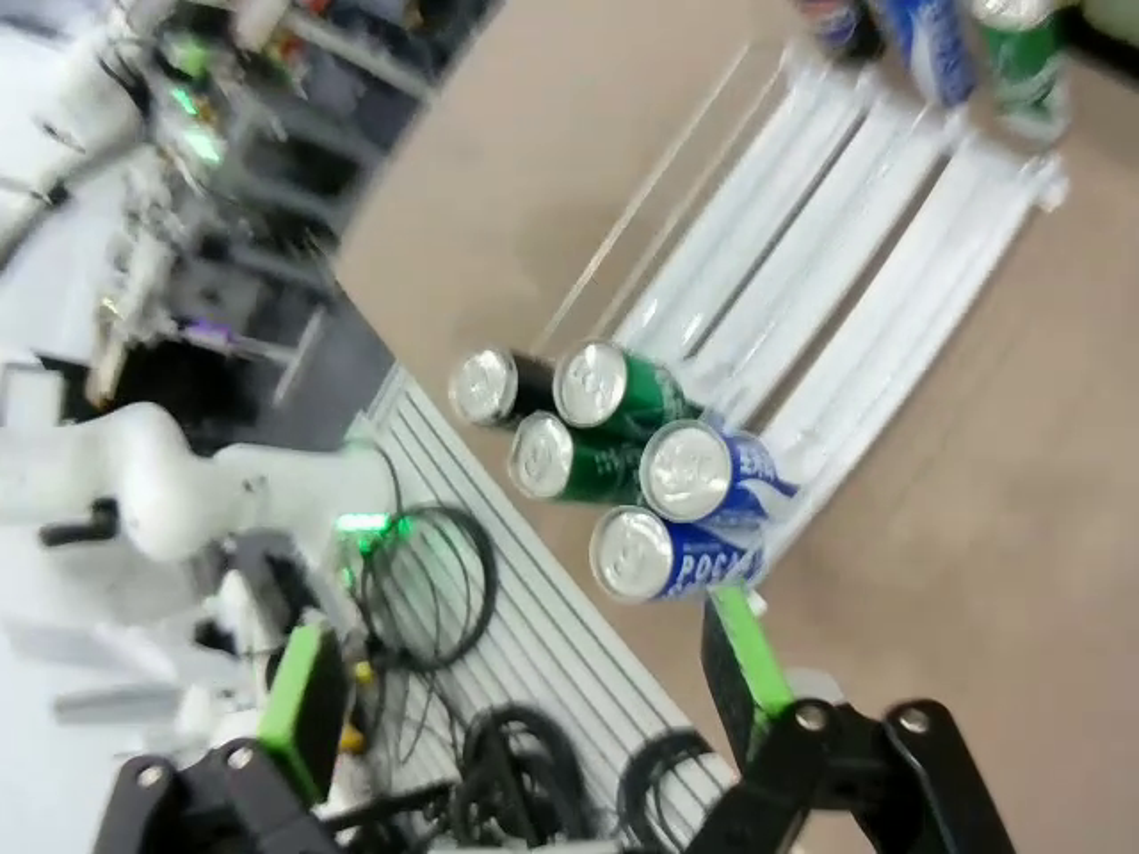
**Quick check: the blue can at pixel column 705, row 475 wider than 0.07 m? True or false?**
False

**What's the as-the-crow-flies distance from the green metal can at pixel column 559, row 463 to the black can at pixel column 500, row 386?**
About 0.069 m

